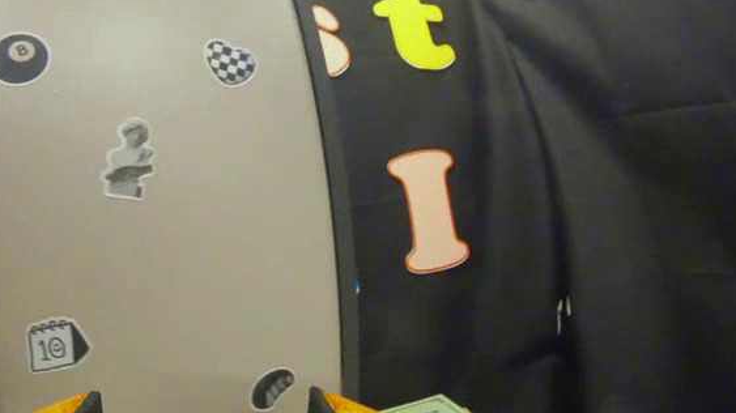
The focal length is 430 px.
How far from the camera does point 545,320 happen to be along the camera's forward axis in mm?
877

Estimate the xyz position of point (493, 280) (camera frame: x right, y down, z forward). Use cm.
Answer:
(29.0, 17.3, 89.5)

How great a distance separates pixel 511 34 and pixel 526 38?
0.140 feet

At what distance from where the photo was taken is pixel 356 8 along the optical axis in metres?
0.902

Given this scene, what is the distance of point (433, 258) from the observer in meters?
0.885

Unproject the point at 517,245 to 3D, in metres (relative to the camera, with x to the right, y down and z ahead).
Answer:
(0.341, 0.088, 0.893)

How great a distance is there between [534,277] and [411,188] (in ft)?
1.183

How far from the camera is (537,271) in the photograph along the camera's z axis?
0.884 metres

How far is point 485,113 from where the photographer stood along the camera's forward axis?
0.928m

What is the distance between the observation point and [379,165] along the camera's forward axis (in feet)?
2.880

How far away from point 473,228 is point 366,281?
0.273 meters

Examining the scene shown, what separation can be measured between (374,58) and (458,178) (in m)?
0.346

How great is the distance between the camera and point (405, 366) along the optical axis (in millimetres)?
858

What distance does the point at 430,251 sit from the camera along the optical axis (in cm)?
88.6

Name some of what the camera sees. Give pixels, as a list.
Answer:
- half-open cabinet door (109, 229)
